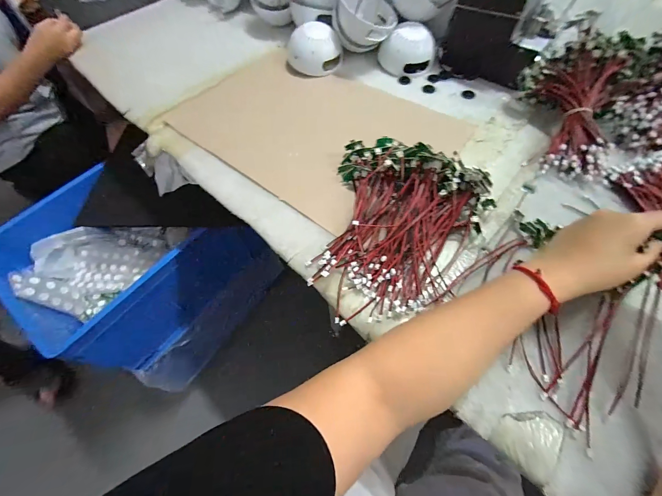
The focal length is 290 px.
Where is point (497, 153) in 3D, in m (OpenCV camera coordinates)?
(0.272, -0.155, 0.474)

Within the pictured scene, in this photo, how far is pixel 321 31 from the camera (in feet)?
1.84

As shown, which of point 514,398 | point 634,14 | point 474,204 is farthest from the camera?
point 634,14

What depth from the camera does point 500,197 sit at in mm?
444

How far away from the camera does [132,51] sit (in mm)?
640

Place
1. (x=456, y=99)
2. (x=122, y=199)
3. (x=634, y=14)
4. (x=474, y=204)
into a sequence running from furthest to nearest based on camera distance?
(x=122, y=199)
(x=634, y=14)
(x=456, y=99)
(x=474, y=204)

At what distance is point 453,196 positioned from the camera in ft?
1.25

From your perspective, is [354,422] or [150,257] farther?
[150,257]

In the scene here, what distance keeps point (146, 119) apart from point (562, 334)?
0.73 m

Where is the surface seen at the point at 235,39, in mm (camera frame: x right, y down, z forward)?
(-223, -483, 673)

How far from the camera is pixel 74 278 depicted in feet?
2.59

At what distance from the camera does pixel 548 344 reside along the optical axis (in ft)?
1.11

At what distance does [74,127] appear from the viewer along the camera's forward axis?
0.92 metres

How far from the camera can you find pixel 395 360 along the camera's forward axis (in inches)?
11.19

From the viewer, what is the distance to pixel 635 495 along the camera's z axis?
0.27 m

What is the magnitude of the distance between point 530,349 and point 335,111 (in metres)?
0.51

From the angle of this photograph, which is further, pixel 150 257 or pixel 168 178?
pixel 150 257

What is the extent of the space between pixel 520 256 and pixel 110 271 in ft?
3.10

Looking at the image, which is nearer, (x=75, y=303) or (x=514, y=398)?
(x=514, y=398)

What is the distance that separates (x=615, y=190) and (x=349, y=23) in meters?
0.54

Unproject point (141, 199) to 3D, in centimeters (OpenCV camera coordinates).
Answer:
(-58.9, -15.2, 90.2)

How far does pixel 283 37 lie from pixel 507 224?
625 millimetres

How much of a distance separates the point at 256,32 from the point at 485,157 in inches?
23.35
